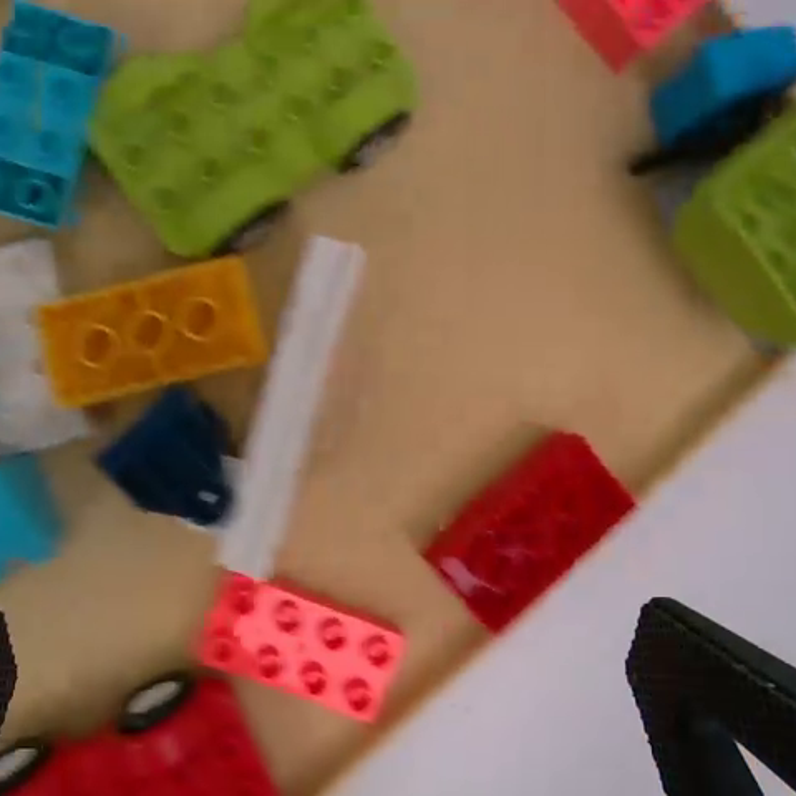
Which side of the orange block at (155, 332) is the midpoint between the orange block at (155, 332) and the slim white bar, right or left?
right
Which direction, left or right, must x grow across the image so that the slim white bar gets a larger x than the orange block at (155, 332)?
right
